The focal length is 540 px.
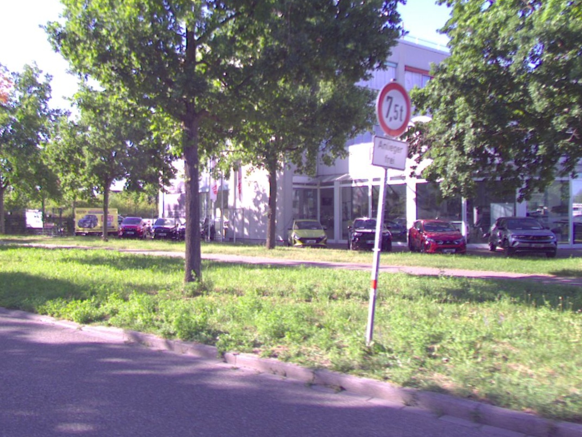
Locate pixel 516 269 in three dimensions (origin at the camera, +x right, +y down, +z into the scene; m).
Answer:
(6.12, 1.34, 15.63)

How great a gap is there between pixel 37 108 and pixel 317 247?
2231cm

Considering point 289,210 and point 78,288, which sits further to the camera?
point 289,210

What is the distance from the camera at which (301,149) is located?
71.2 ft

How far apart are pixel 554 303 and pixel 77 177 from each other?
26285 millimetres

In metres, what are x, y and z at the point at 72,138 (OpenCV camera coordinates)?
(-12.01, -4.28, 28.82)

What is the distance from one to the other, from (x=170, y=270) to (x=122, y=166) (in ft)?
44.0

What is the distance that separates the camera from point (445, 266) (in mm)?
16591

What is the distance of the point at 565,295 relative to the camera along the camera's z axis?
1070 cm

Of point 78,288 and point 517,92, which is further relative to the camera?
point 517,92

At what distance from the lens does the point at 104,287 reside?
11.1 metres

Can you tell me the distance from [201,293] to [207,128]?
13.0 feet

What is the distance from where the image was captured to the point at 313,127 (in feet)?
37.8

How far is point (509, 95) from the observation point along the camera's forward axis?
14.3m

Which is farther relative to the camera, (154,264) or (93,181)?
(93,181)

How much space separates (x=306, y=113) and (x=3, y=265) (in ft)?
37.2

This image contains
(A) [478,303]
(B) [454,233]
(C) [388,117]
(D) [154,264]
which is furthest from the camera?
(B) [454,233]

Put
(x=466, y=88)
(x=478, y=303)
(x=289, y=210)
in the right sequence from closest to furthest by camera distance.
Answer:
1. (x=478, y=303)
2. (x=466, y=88)
3. (x=289, y=210)

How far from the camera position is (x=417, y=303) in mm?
10034

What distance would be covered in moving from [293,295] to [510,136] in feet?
31.9

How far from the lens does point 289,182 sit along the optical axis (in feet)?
102

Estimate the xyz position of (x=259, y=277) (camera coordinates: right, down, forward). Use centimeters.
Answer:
(-80, 144, 1364)

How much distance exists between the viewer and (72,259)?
18570 mm
